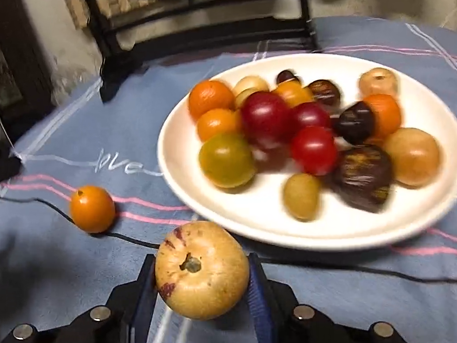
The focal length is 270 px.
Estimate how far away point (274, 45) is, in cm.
40.9
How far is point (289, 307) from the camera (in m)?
0.081
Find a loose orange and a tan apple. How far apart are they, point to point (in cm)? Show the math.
Loose orange: at (92, 209), depth ≈ 19.6 cm
Tan apple: at (201, 270), depth ≈ 10.3 cm
Difference in the image plane ≈ 8.6 cm
Depth difference = 19.6 - 10.3 = 9.3 cm
Distance = sqrt(difference in the image plane^2 + depth difference^2) = sqrt(8.6^2 + 9.3^2) = 12.7 cm
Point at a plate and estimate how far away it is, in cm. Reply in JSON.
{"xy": [318, 229], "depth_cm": 15.5}
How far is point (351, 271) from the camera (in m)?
0.137
